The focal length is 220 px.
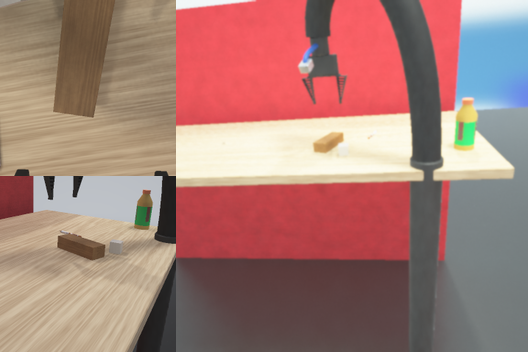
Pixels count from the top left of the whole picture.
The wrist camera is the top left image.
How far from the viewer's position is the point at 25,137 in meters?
0.31

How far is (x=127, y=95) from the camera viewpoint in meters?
0.28

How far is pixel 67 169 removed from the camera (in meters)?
0.33

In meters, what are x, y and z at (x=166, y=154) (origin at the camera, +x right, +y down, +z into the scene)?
(0.111, 0.094, 0.312)

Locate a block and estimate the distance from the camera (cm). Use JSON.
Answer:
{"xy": [82, 51], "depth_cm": 22.4}

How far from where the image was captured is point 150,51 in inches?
10.04

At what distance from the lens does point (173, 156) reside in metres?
0.31

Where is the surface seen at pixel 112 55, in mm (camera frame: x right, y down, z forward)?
(28, -38, 259)

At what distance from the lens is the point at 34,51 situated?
260 millimetres

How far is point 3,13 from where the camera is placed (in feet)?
0.80

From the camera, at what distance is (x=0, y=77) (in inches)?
10.78
